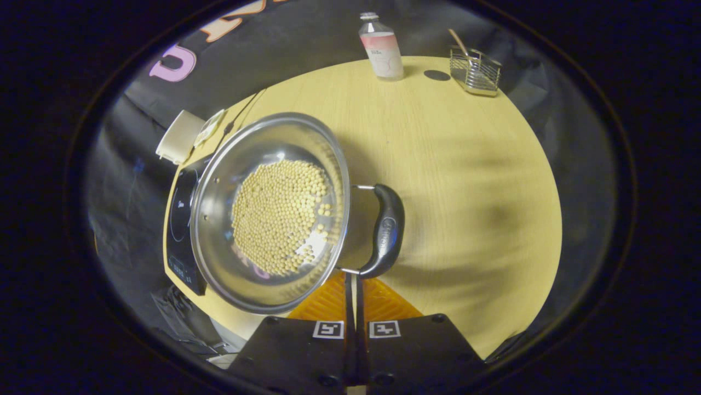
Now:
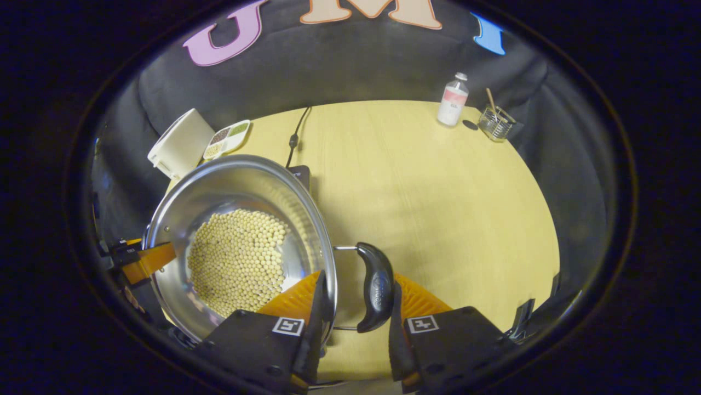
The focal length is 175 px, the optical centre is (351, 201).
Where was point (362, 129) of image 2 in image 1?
[286, 103]
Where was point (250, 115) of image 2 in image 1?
[225, 105]
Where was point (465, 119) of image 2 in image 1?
[429, 69]
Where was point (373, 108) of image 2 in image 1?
[314, 76]
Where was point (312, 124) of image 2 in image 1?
[257, 106]
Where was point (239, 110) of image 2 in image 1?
[215, 103]
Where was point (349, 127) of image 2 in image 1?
[277, 104]
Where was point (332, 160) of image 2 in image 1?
hidden
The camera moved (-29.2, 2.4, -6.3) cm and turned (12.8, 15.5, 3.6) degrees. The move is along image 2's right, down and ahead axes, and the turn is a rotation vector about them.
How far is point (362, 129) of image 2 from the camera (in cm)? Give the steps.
Same point in image 1: (286, 103)
Lens distortion: too large to triangulate
Estimated depth ~ 40.0 cm
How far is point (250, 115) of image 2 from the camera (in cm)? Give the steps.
Same point in image 1: (225, 105)
Lens distortion: too large to triangulate
Estimated depth ~ 43.7 cm
